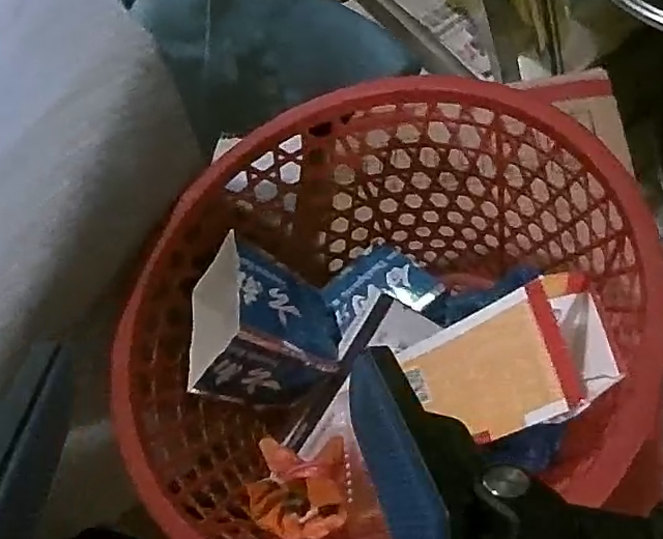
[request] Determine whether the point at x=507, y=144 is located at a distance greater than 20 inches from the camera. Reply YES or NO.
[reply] NO.
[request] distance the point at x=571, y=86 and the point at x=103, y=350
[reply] 14 inches.
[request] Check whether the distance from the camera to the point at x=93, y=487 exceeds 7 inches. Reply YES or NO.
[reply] YES.
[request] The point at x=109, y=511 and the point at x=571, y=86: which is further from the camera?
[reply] The point at x=571, y=86.
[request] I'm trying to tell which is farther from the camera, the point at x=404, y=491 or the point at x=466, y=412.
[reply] The point at x=466, y=412.
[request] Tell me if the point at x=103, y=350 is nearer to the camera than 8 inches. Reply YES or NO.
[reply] NO.
